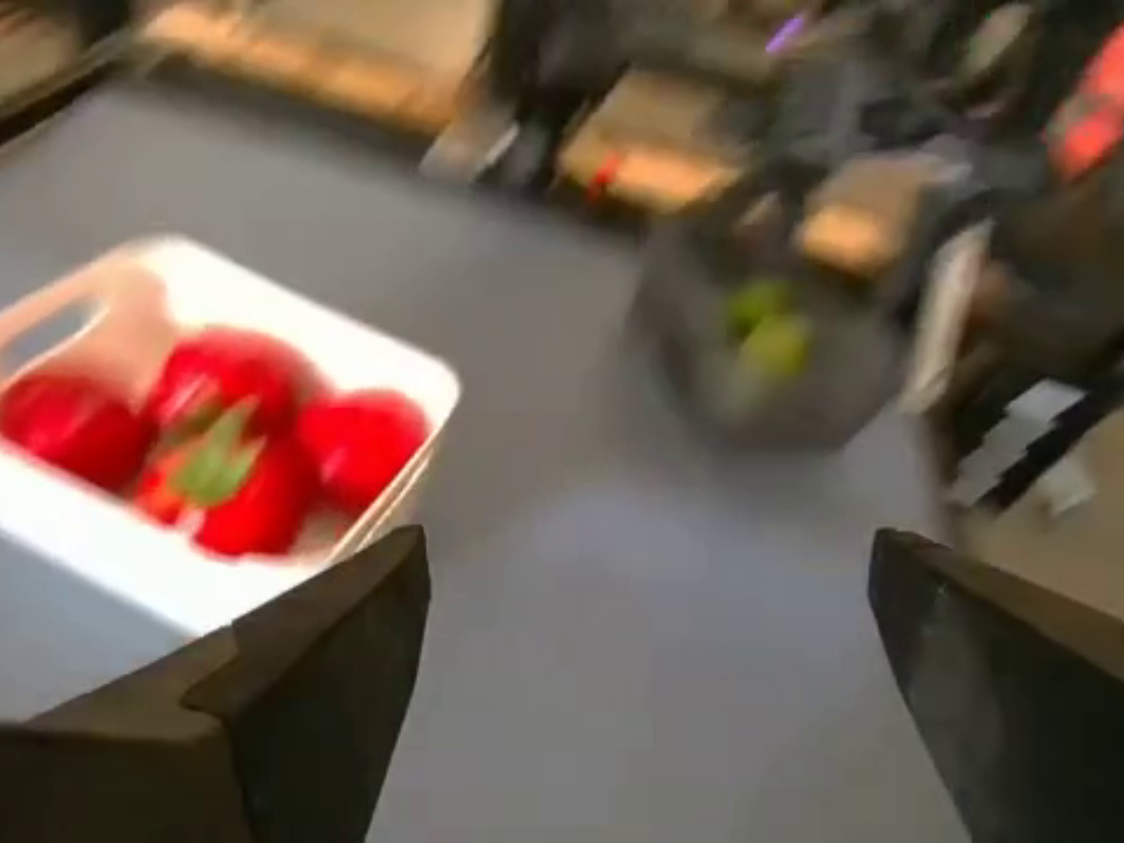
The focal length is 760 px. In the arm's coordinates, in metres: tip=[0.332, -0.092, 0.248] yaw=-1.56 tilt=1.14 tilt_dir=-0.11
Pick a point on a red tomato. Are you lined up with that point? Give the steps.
Red tomato: at (361, 432)
Where the gripper would land, going straight down: below the picture
Error right in the picture: about -0.069 m
Error up in the picture: about 0.188 m
Picture right, in the arm's axes = (cos(yaw), sin(yaw)) = (cos(-1.56), sin(-1.56)) = (0.011, -1.000)
Picture up, in the arm's axes = (-sin(yaw), cos(yaw)) = (1.000, 0.011)
Move = error right * picture right + error up * picture up = -0.069 * (0.011, -1.000) + 0.188 * (1.000, 0.011) = (0.187, 0.071) m
Target = tip + move = (0.332, -0.092) + (0.187, 0.071) = (0.519, -0.021) m
Distance to move = sqrt(0.187^2 + 0.071^2) = 0.200 m
Lined up (within 0.02 m)? 0.200 >= 0.02, so no
